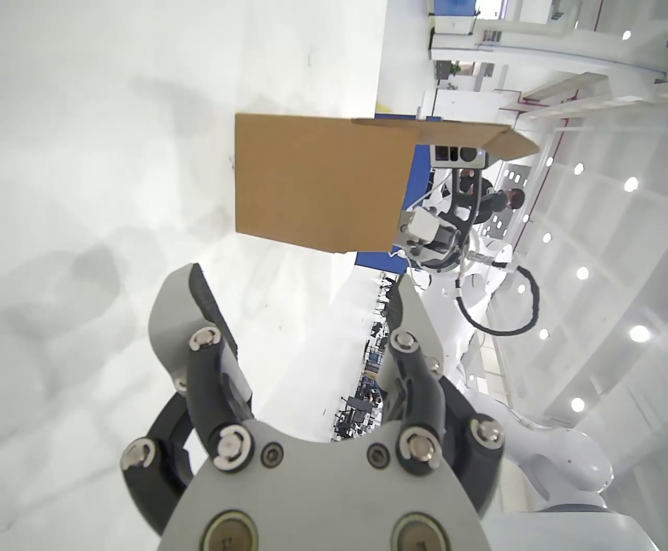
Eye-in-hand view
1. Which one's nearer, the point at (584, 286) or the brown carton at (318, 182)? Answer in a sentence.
Comparing the point at (584, 286) with the brown carton at (318, 182), the nearer to the camera is the brown carton at (318, 182).
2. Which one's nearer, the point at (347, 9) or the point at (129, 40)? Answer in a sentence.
Comparing the point at (347, 9) with the point at (129, 40), the nearer to the camera is the point at (129, 40).
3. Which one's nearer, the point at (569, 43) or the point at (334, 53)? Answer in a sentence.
Comparing the point at (569, 43) with the point at (334, 53), the nearer to the camera is the point at (334, 53).
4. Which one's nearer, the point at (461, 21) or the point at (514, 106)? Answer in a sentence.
Comparing the point at (461, 21) with the point at (514, 106), the nearer to the camera is the point at (461, 21).
